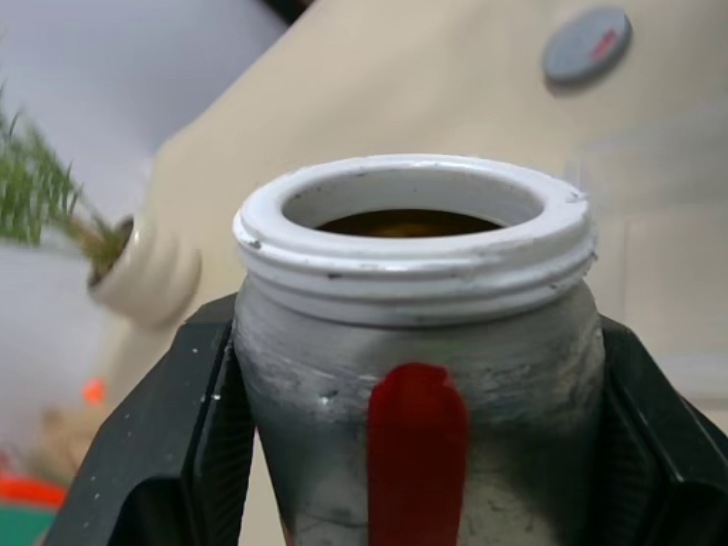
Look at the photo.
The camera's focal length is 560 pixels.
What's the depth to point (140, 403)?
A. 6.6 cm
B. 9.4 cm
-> A
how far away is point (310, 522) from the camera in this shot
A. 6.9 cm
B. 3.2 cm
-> A
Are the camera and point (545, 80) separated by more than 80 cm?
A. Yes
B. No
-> B
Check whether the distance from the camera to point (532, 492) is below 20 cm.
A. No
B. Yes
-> B
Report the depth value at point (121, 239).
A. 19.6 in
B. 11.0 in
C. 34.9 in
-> A
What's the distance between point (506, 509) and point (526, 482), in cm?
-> 0.4 cm.
